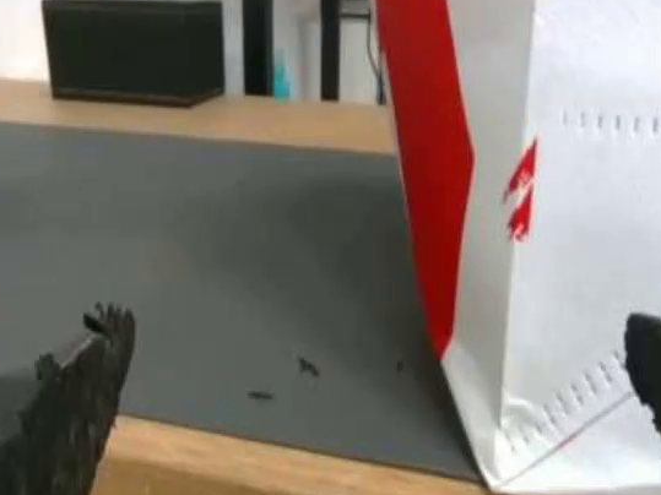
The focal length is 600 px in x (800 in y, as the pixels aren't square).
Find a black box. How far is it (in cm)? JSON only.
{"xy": [114, 47], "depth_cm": 75.3}
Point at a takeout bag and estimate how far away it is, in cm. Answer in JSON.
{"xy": [654, 99], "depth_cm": 18.0}
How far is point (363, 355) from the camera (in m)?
0.293
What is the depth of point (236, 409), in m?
0.258
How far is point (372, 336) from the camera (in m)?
0.307
